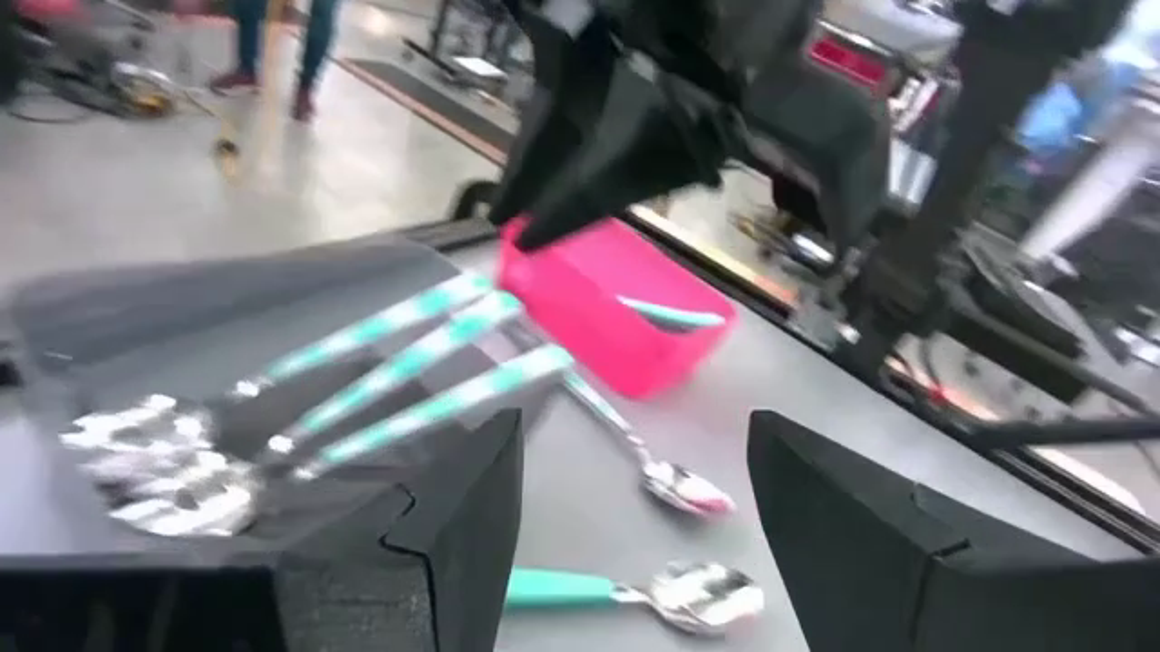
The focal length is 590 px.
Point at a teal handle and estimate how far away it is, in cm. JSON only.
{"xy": [537, 587], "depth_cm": 26.9}
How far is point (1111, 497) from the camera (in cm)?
62.8
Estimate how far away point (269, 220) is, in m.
2.012
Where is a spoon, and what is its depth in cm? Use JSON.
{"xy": [702, 596], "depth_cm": 31.1}
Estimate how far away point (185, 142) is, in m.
2.197
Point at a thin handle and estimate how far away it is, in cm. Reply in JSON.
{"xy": [513, 373], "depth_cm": 28.3}
